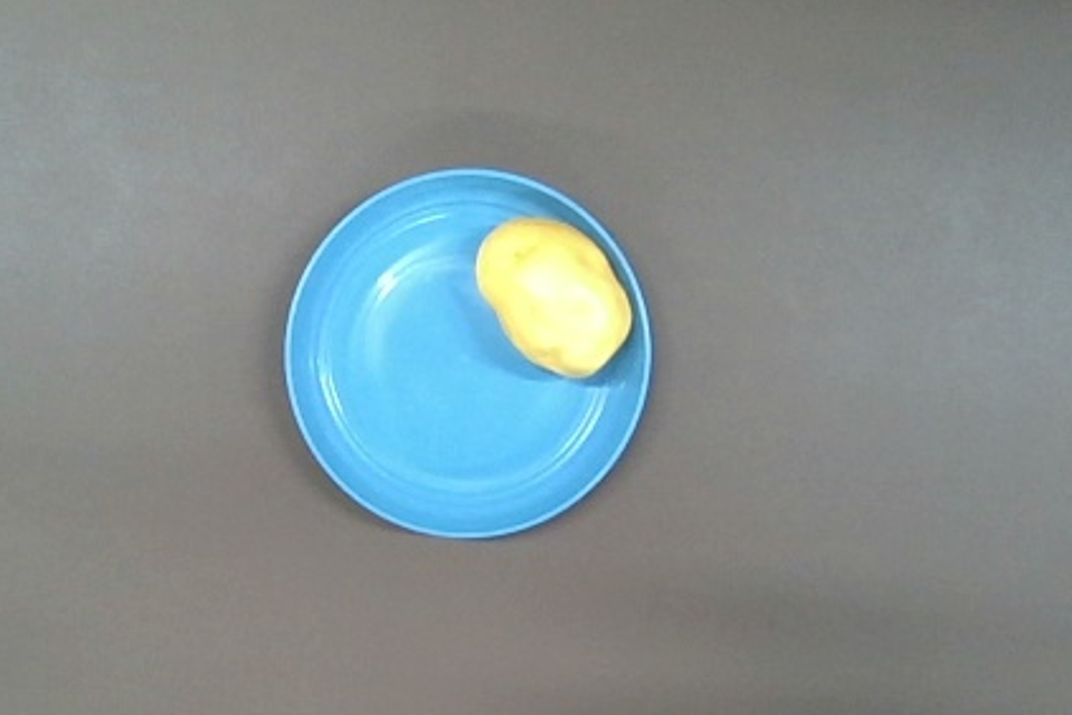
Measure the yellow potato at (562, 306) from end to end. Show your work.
Real span ≈ 9.0 cm
Edges: (511, 222), (600, 369)
Apparent span = sqrt((600 - 511)^2 + (369 - 222)^2) = 172 px
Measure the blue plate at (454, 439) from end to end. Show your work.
Real span ≈ 20.0 cm
Edges: (468, 171), (468, 536)
Apparent span = 536 - 171 = 365 px
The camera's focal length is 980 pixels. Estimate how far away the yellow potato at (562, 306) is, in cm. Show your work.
Distance = focal length * real span / apparent span = 980 * 9.0 / 172 = 51.3 cm
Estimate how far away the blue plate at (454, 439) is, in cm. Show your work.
Distance = focal length * real span / apparent span = 980 * 20.0 / 365 = 53.7 cm
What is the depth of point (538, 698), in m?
0.58
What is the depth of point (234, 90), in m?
0.54
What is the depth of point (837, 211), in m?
0.54
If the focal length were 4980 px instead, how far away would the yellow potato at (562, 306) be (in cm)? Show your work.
Distance = focal length * real span / apparent span = 4980 * 9.0 / 172 = 260.6 cm
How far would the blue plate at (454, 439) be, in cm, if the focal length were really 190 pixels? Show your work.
Distance = focal length * real span / apparent span = 190 * 20.0 / 365 = 10.4 cm
